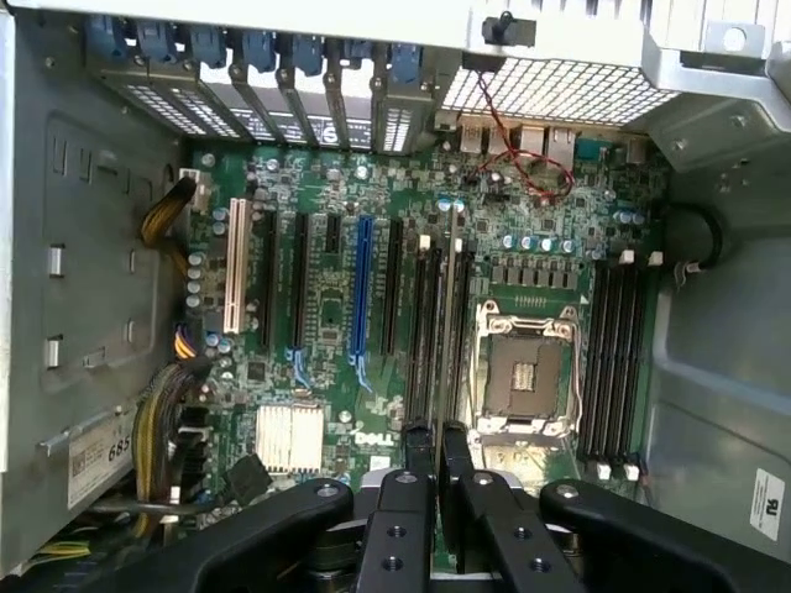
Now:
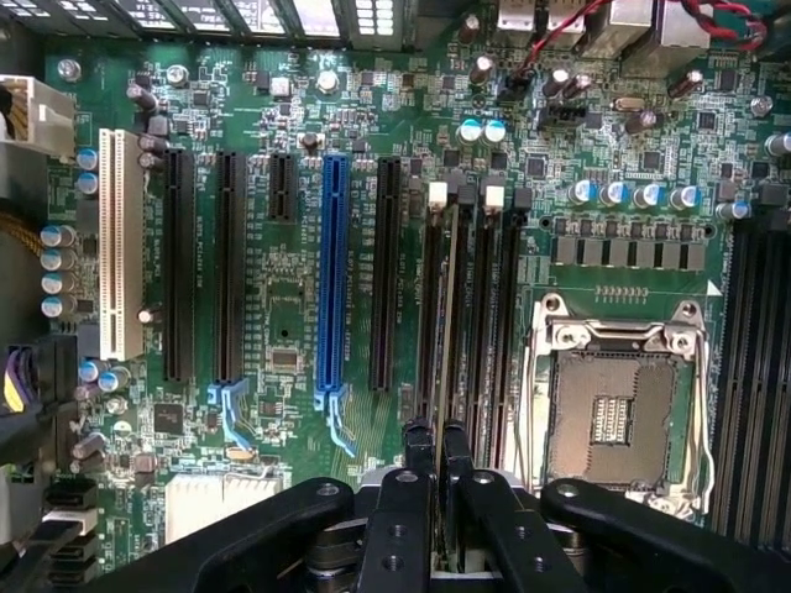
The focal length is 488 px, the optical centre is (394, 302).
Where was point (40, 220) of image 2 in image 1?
[187, 249]
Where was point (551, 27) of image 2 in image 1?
[490, 152]
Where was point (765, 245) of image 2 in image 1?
[613, 274]
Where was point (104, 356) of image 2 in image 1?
[226, 330]
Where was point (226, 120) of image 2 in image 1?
[300, 192]
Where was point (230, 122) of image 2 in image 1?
[302, 194]
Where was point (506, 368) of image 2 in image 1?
[461, 344]
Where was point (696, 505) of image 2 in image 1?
[572, 428]
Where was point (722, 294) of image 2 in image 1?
[589, 303]
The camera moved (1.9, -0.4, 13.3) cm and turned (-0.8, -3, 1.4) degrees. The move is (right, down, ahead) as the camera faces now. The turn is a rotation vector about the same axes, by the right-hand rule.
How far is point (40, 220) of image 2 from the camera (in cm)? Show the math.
Same point in image 1: (187, 249)
Lens distortion: small
Without the rotation = (187, 249) rotated by (0.8, 3, -1.4) degrees = (215, 248)
Shift in x = 215 − 40 = 175 px
Pixels from centre = 215 − 394 = -179 px
Depth = (focal length × move right − pixels from centre × move ahead) ÷ shift = (488 × 1.9 − (-179) × 13.3) ÷ 175 = (927.2 − (-2380.7)) ÷ 175 = 3307.9 ÷ 175 = 18.9 cm
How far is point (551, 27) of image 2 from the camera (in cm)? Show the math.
Same point in image 1: (490, 152)
Lens distortion: small
Without the rotation = (490, 152) rotated by (0.8, 3, -1.4) degrees = (513, 140)
Shift in y = 140 − 27 = 113 px
Pixels from centre = 140 − 302 = -162 px
Depth = (focal length × move down − pixels from centre × move ahead) ÷ shift = (488 × (-0.4) − (-162) × 13.3) ÷ 113 = (-195.2 − (-2154.6)) ÷ 113 = 1959.4 ÷ 113 = 17.3 cm
